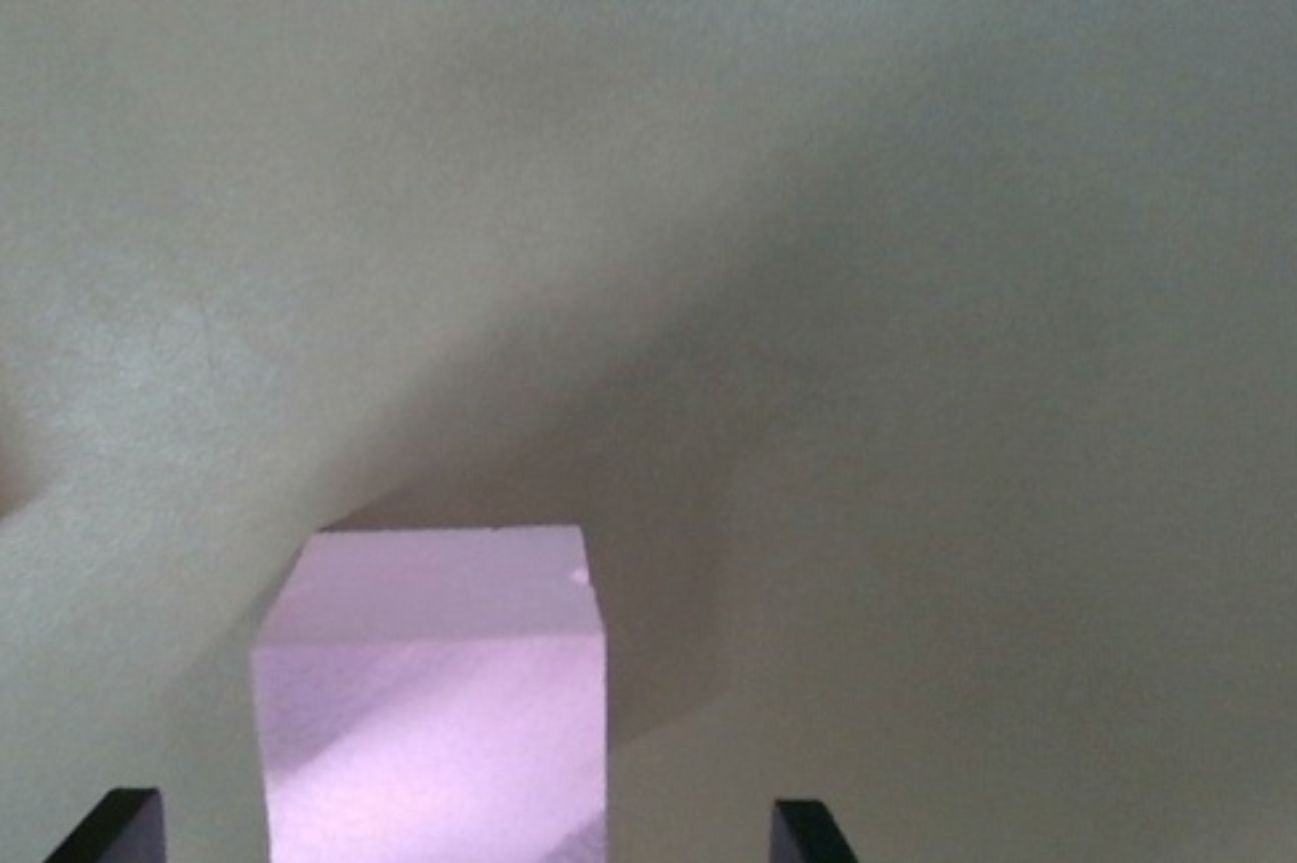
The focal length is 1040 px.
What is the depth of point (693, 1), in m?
0.21
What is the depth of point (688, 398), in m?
0.23
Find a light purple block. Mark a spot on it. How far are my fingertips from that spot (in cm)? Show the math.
Where the fingertips would meet: pixel (468, 852), depth: about 16.4 cm
Light purple block: pixel (427, 661), depth: about 17.2 cm
Ahead = object depth - fingertip depth = 17.2 - 16.4 = 0.8 cm
Right of the fingertips: about -0.7 cm
Down from the fingertips: about -2.9 cm
Total distance = sqrt(ahead^2 + right^2 + down^2) = sqrt(0.8^2 + (-0.7)^2 + (-2.9)^2) = 3.1 cm
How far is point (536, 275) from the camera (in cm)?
22.1
